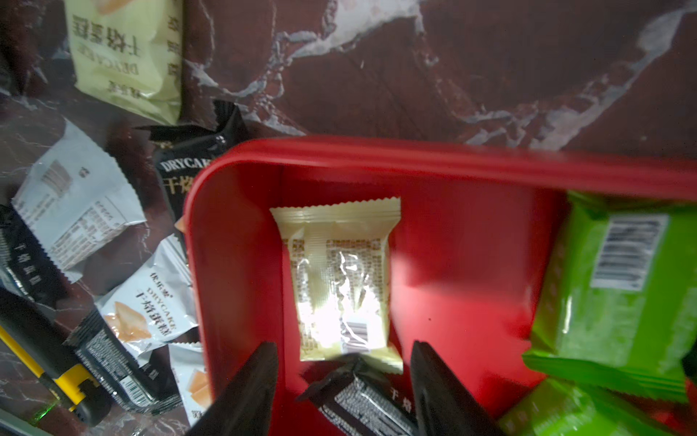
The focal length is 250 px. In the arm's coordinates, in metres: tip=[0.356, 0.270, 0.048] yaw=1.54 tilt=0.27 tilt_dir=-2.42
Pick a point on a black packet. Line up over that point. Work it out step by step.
Black packet: pixel (361, 400)
Spot straight below the gripper: (351, 319)
Gap right in the picture ≈ 0.005 m
Gap up in the picture ≈ -0.047 m
Picture right, in the arm's axes = (cos(yaw), sin(yaw)) = (cos(1.54), sin(1.54)) = (0.031, 1.000)
Picture up, in the arm's axes = (-sin(yaw), cos(yaw)) = (-1.000, 0.031)
Move = gap right × picture right + gap up × picture up = 0.005 × (0.031, 1.000) + (-0.047) × (-1.000, 0.031) = (0.047, 0.004) m
Target = tip + move = (0.356, 0.270) + (0.047, 0.004) = (0.403, 0.274) m
Distance to move = √(0.047² + 0.004²) = 0.047 m
Lined up already (within 0.02 m)? 0.047 ≥ 0.02, so no
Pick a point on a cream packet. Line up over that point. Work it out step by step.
Cream packet: pixel (338, 279)
Spot straight below the gripper: (351, 319)
Gap right in the picture ≈ -0.006 m
Gap up in the picture ≈ 0.020 m
Picture right, in the arm's axes = (cos(yaw), sin(yaw)) = (cos(1.54), sin(1.54)) = (0.031, 1.000)
Picture up, in the arm's axes = (-sin(yaw), cos(yaw)) = (-1.000, 0.031)
Move = gap right × picture right + gap up × picture up = -0.006 × (0.031, 1.000) + 0.020 × (-1.000, 0.031) = (-0.020, -0.005) m
Target = tip + move = (0.356, 0.270) + (-0.020, -0.005) = (0.336, 0.265) m
Distance to move = √((-0.020)² + (-0.005)²) = 0.021 m
Lined up already (within 0.02 m)? 0.021 ≥ 0.02, so no
